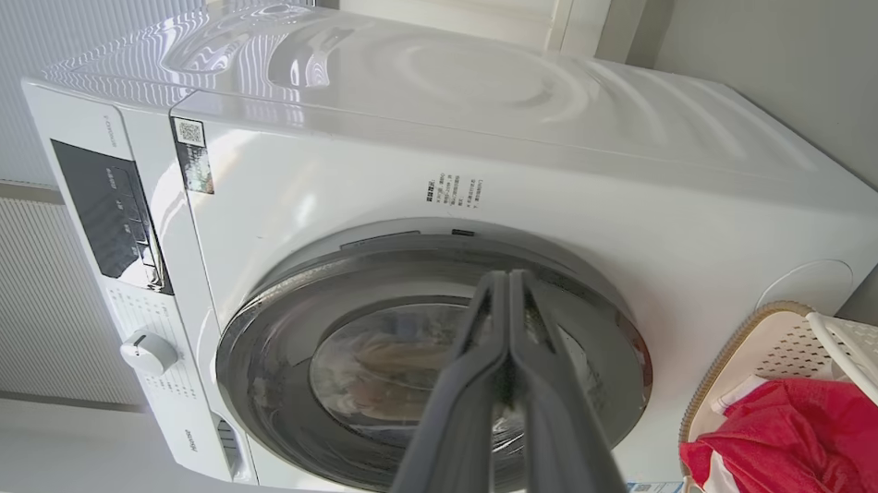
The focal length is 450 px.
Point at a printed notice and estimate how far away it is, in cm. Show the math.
Location: (455, 190)
Edge pixels: (427, 185), (483, 195)
Size in pixels = √((483 - 427)² + (195 - 185)²) = 57 px
Real size ≈ 4.8 cm
Distance from the camera = focal length · real size / size in pixels = 450 · 4.8 / 57 = 37.9 cm
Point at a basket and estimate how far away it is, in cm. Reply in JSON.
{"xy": [792, 342], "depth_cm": 46.9}
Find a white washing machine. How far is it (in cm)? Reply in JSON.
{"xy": [320, 160], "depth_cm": 37.5}
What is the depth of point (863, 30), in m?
0.51
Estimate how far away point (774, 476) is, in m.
0.40
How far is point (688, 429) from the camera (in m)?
0.56
